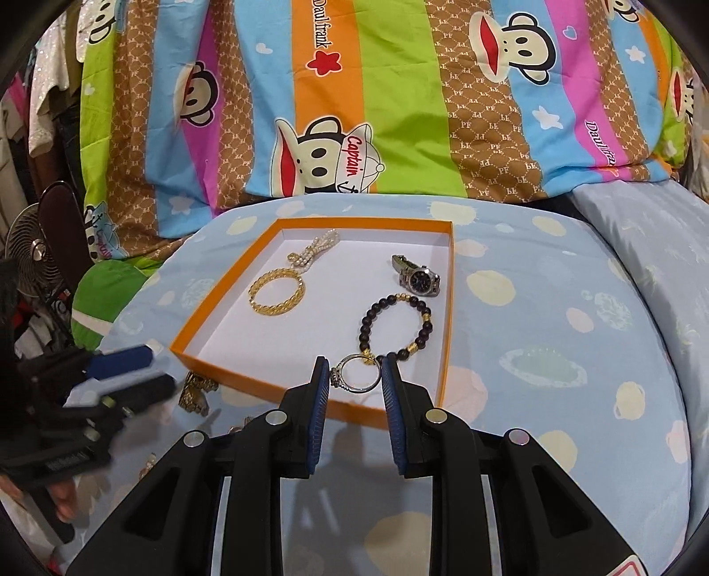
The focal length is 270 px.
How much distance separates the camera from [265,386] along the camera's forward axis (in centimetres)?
15.9

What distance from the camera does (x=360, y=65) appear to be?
0.385 meters

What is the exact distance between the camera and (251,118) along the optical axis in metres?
0.462

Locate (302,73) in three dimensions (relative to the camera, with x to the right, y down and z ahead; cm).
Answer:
(-10.2, -43.3, 38.9)

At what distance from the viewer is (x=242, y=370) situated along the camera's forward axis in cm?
20.4

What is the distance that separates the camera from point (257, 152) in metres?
0.484

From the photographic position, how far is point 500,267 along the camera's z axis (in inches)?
9.69

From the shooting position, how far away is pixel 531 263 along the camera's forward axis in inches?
9.60

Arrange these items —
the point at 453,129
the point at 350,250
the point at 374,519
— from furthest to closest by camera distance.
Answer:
the point at 453,129 > the point at 350,250 > the point at 374,519

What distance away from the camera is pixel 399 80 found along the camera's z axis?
0.380m

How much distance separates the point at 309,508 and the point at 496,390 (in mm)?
140

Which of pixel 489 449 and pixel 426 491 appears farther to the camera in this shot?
pixel 426 491

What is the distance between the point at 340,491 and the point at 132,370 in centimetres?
17.1

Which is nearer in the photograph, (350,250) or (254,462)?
(254,462)

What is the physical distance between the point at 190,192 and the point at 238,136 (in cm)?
17.6

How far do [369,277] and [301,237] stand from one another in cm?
11.6

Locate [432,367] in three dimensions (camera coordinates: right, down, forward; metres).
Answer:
(0.053, 0.048, 0.182)
